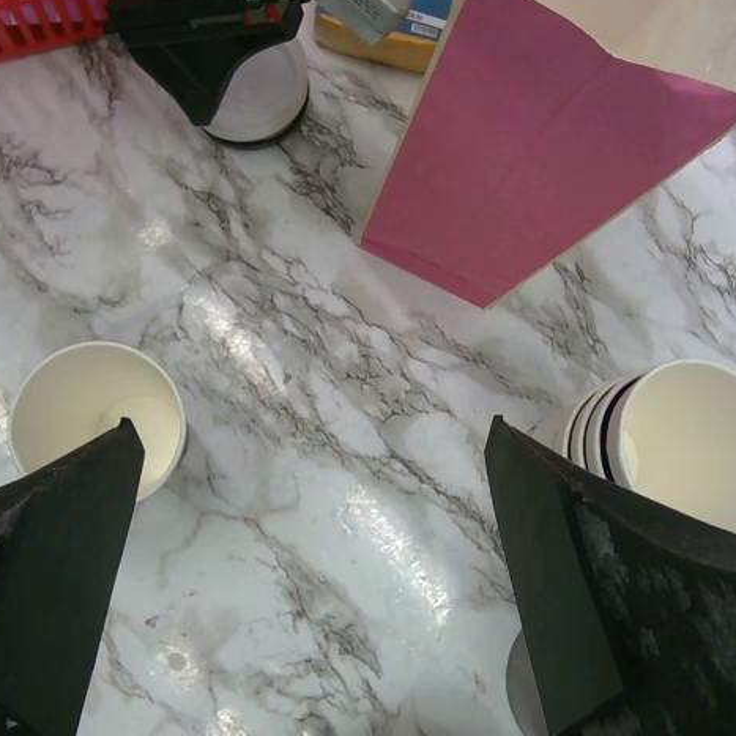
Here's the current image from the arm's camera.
Moving forward 30 centimeters along where it's aimed, does the hand stay short of the cup @ 92,385?

nope

How far to go forward till I'm level with the white lid @ 267,90? Reply in plain English.

It's 36.3 centimeters.

What lateral offset separates the cup @ 92,385 from the gripper's fingertips? Reply in plain English.

Maybe 13.9 centimeters to the left.

How far left/right must the TCP travel to sit in line with the white lid @ 267,90? Reply in plain English.

4.2 centimeters to the left.

